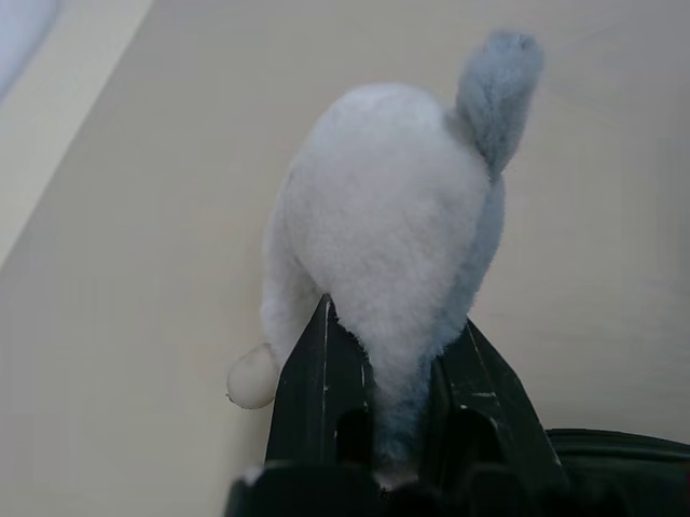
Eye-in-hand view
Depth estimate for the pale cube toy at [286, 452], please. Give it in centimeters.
This photo doesn't show any pale cube toy.
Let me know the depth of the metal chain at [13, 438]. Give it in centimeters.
I can't spot any metal chain.
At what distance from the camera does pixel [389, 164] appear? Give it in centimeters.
7.4 cm.
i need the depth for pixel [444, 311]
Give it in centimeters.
6.7 cm.
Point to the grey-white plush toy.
[388, 227]
